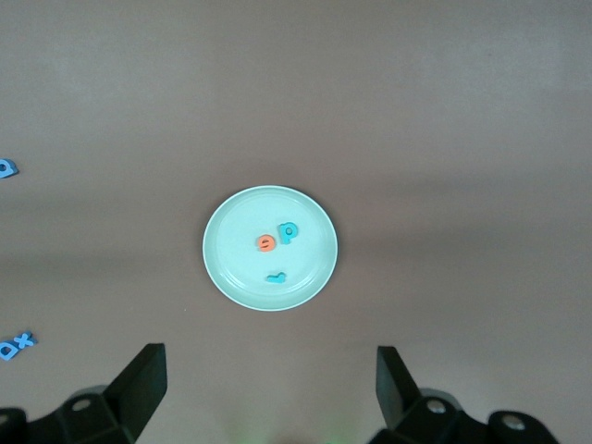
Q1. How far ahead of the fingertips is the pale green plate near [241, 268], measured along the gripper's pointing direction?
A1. 389 mm

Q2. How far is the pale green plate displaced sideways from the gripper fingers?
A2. left 73 mm

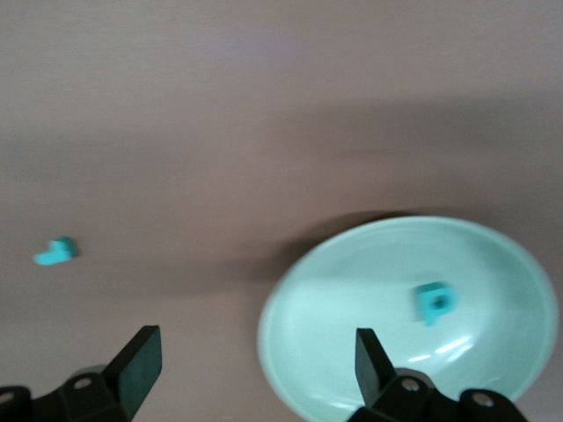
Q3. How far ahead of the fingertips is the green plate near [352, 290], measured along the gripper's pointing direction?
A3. 81 mm

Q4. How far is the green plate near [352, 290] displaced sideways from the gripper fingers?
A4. right 61 mm

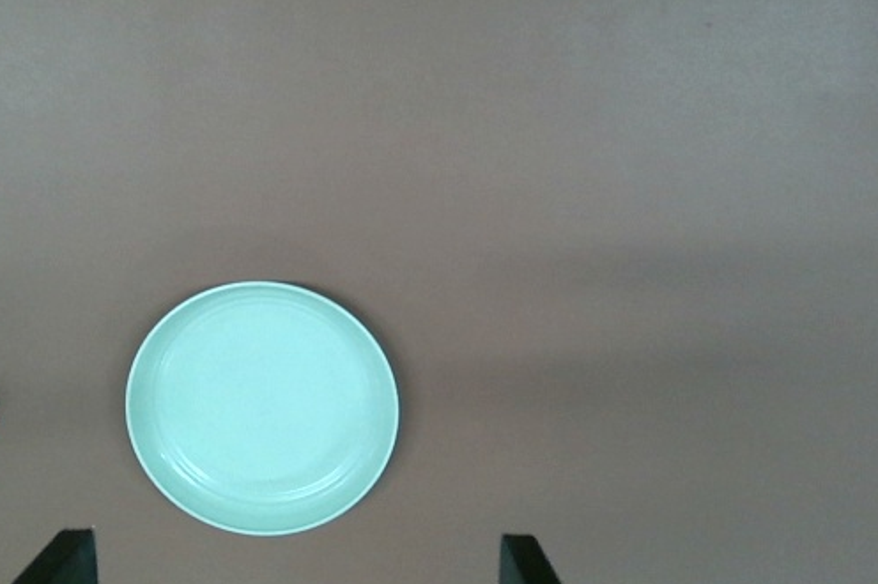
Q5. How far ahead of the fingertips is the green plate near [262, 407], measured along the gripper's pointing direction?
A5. 351 mm

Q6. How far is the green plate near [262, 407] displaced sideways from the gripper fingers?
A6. left 51 mm

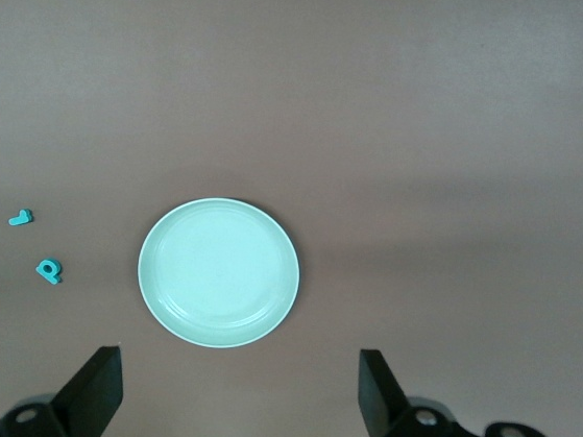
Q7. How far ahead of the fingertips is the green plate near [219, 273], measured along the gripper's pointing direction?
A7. 351 mm

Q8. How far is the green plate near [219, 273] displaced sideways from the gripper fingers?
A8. left 51 mm

